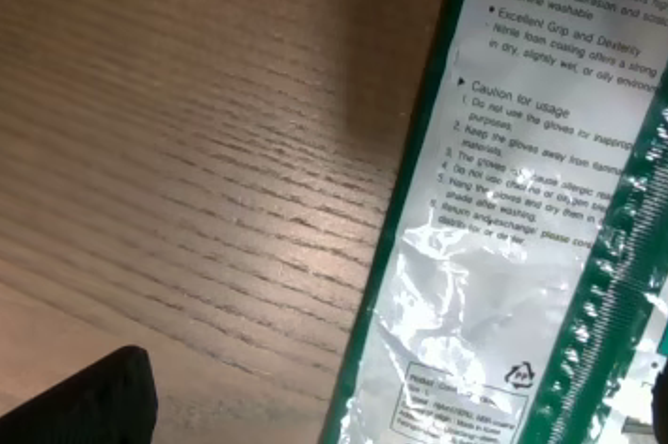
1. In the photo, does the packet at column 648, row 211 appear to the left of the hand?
no
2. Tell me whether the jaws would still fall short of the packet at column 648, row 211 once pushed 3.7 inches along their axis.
no
